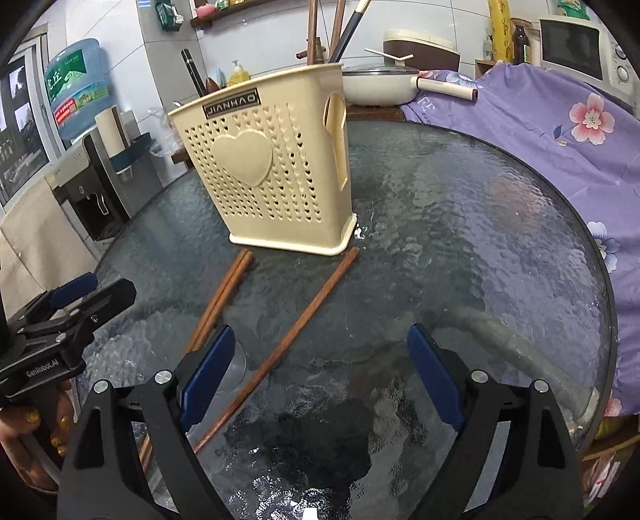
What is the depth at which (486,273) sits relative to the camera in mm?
176

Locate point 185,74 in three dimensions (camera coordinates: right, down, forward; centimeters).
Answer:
(-56.9, -77.5, 70.0)

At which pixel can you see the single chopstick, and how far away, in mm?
(304, 320), 173 mm

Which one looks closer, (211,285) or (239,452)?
(239,452)

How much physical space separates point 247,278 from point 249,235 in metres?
0.051

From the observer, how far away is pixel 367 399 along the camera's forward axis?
0.427 ft

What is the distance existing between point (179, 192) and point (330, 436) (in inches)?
18.83

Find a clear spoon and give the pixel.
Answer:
(236, 364)

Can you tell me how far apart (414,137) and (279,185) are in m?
0.367

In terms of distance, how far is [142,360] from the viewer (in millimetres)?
169

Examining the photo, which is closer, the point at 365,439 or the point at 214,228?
the point at 365,439

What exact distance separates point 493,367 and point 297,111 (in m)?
0.210

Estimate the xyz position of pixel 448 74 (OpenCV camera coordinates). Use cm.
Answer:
(38.0, -54.1, 49.9)

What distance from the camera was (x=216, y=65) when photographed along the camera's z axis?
818 millimetres

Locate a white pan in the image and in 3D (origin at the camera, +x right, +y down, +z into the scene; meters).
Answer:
(380, 86), at (0.170, -0.480, 0.552)

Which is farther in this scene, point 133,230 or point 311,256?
point 133,230

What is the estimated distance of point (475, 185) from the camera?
0.271 metres

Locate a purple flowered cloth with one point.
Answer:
(560, 132)

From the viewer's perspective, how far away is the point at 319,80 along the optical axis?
119 mm

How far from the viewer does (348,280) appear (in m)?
0.199

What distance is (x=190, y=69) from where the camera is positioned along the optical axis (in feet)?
0.550
